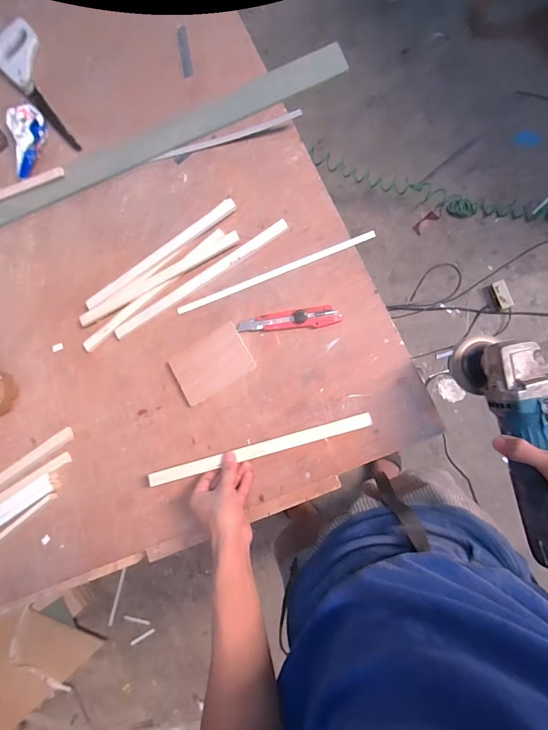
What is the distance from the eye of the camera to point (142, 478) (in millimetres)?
598

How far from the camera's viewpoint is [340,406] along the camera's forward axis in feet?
1.786

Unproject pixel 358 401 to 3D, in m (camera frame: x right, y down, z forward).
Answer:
(0.129, 0.056, 0.540)

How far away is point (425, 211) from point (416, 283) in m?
0.279

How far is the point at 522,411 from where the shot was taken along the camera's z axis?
0.364 metres

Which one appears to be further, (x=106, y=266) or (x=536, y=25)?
(x=536, y=25)

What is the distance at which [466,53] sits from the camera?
4.256 ft

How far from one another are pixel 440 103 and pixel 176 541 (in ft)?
5.737

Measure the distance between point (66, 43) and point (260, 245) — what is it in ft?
2.099

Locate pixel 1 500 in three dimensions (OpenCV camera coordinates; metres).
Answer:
(-0.485, 0.242, 0.632)

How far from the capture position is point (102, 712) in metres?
1.434

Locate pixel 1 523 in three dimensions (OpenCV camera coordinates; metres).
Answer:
(-0.479, 0.279, 0.624)

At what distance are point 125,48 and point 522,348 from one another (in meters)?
0.907

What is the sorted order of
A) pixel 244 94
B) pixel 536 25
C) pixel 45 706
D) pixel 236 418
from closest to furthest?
pixel 236 418 < pixel 244 94 < pixel 536 25 < pixel 45 706

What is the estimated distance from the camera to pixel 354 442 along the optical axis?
1.752ft

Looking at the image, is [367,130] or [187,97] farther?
[367,130]

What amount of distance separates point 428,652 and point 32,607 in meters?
1.890

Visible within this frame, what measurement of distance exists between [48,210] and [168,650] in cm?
161.2

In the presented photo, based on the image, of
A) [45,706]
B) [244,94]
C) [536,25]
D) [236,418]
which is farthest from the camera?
[45,706]

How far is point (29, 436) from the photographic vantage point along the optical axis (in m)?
0.651

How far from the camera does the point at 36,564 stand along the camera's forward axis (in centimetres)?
60.9

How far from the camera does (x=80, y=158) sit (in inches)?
27.50

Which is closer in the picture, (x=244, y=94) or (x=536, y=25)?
(x=244, y=94)
